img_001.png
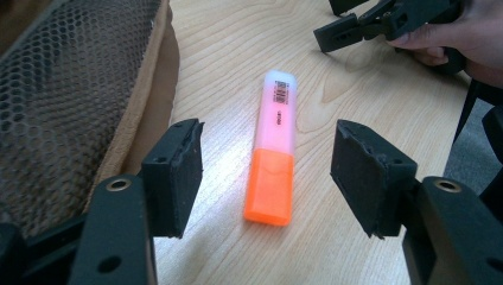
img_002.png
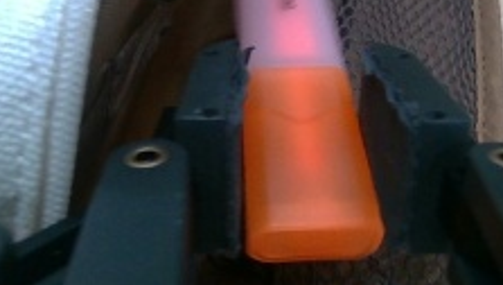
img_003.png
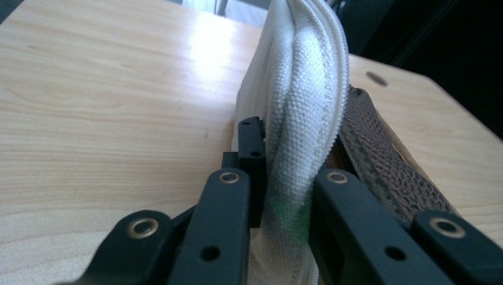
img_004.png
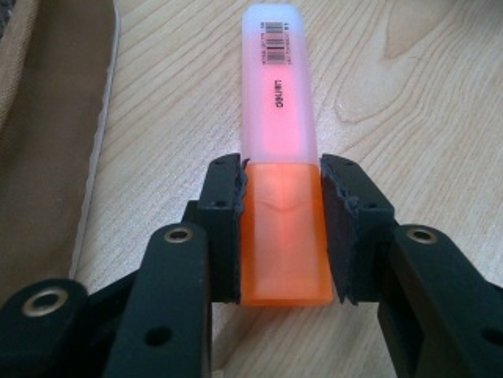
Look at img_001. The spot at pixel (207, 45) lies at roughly 229 millimeters from the camera.
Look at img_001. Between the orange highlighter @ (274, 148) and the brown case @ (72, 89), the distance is 106 millimeters.
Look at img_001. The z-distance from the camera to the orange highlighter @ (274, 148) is 155 millimeters.
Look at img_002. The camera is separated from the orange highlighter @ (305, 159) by 90 millimeters.
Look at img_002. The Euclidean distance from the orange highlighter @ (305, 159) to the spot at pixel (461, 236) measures 29 millimeters.
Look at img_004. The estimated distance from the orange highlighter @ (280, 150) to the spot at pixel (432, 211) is 58 millimeters.
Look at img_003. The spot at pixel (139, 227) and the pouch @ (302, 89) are 61 millimeters apart.
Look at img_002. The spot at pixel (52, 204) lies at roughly 91 millimeters from the camera.
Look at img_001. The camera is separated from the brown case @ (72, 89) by 115 millimeters.
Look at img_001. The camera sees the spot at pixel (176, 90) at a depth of 190 millimeters.
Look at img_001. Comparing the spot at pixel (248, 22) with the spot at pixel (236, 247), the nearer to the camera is the spot at pixel (236, 247).
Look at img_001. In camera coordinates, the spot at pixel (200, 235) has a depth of 133 millimeters.
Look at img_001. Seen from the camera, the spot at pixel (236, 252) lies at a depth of 131 millimeters.
